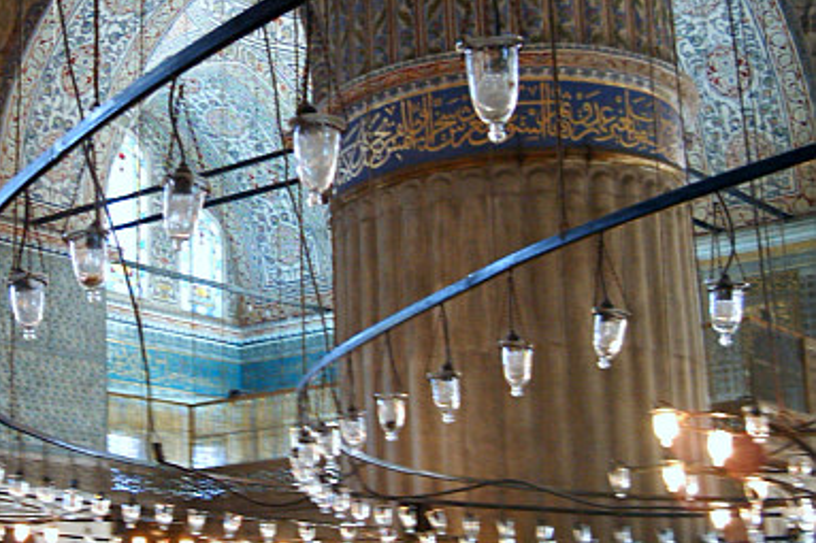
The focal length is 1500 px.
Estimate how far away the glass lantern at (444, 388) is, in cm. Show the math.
Edge pixels: (442, 364), (453, 422)
Physical span ≈ 26.2 cm
Apparent span = √((453 − 442)² + (422 − 364)²) = 59 px
Depth = focal length × physical span / apparent span = 1500 × 26.2 / 59 = 666.1 cm
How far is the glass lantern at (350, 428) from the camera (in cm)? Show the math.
Edge pixels: (352, 407), (352, 448)
Physical span ≈ 19.7 cm
Apparent span = 448 − 407 = 41 px
Depth = focal length × physical span / apparent span = 1500 × 19.7 / 41 = 720.7 cm
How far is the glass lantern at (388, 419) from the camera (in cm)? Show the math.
Edge pixels: (390, 392), (390, 441)
Physical span ≈ 23.2 cm
Apparent span = 441 − 392 = 49 px
Depth = focal length × physical span / apparent span = 1500 × 23.2 / 49 = 710.2 cm
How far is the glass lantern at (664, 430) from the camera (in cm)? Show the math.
Edge pixels: (666, 407), (666, 448)
Physical span ≈ 21.7 cm
Apparent span = 448 − 407 = 41 px
Depth = focal length × physical span / apparent span = 1500 × 21.7 / 41 = 793.9 cm
